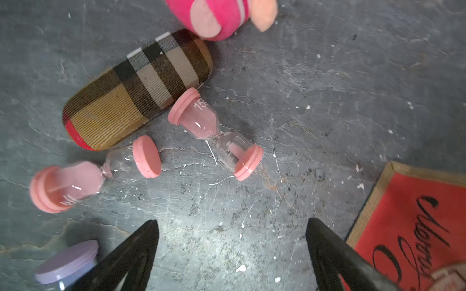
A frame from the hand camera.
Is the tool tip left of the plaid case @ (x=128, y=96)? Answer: No
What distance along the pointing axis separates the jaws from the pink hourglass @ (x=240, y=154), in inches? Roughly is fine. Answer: Around 4 inches to go.
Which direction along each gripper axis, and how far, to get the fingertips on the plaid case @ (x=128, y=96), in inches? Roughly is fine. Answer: Move the gripper 4 inches left, 2 inches up and 4 inches forward.
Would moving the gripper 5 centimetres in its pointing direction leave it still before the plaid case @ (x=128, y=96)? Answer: Yes
